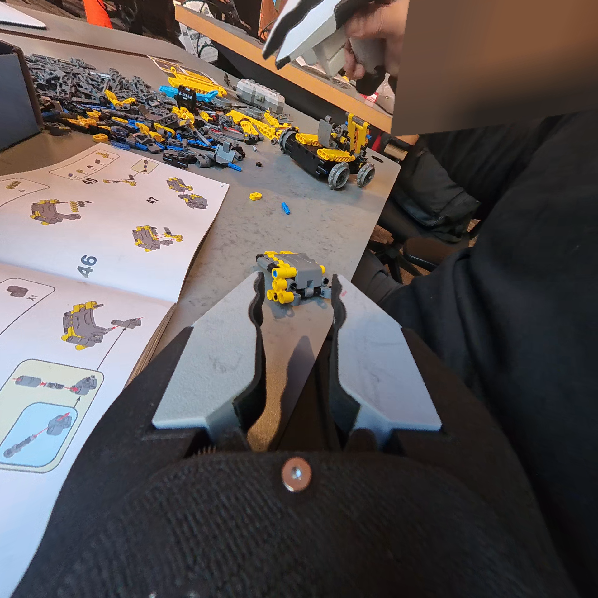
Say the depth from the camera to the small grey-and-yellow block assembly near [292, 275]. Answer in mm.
180 millimetres
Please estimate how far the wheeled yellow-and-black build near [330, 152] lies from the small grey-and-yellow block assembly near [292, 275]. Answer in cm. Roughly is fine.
28 centimetres
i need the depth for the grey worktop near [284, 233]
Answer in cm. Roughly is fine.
25 centimetres
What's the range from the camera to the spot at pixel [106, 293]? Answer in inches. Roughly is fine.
5 inches
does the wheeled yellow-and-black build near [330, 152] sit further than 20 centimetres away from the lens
yes
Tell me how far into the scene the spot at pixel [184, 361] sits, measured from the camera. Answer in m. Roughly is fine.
0.08 metres
